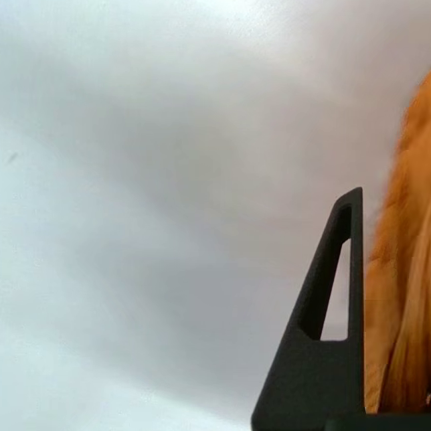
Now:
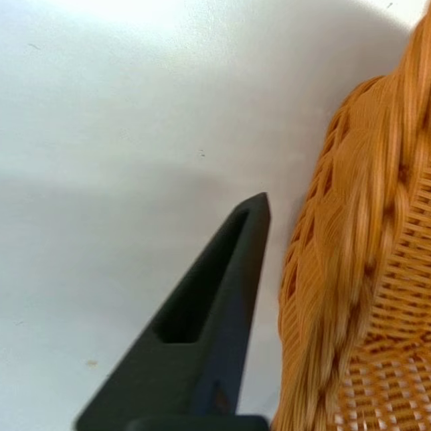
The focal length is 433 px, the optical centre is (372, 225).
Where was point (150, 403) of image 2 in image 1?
on the gripper
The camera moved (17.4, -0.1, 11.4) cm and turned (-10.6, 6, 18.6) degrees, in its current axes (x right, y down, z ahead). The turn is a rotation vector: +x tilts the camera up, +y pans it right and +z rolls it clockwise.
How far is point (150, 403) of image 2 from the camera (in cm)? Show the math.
In image 1: it moves with the camera, so can't triangulate
Depth by eye ≈ 6.4 cm
